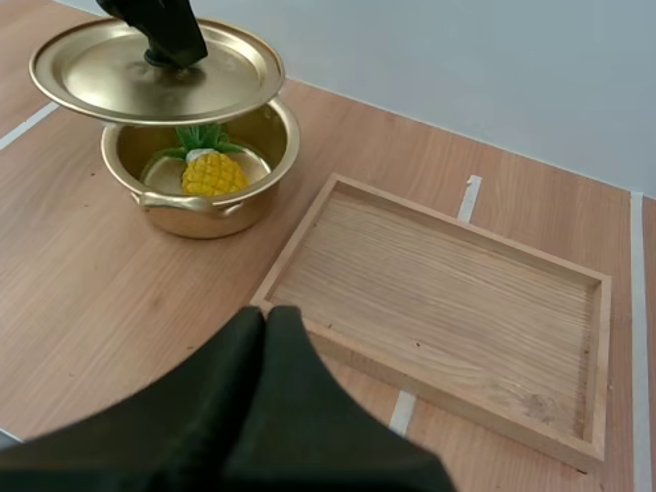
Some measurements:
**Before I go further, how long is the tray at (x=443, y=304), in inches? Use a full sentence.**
A ruler laid along the tray at (x=443, y=304) would read about 10.3 in.

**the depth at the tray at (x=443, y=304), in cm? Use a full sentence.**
The tray at (x=443, y=304) has a depth from the camera of 41.7 cm.

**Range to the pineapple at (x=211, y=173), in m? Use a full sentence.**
The depth of the pineapple at (x=211, y=173) is 0.430 m.

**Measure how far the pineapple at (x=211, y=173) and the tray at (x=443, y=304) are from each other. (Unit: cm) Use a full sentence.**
The pineapple at (x=211, y=173) and the tray at (x=443, y=304) sit about 21.9 cm from each other.

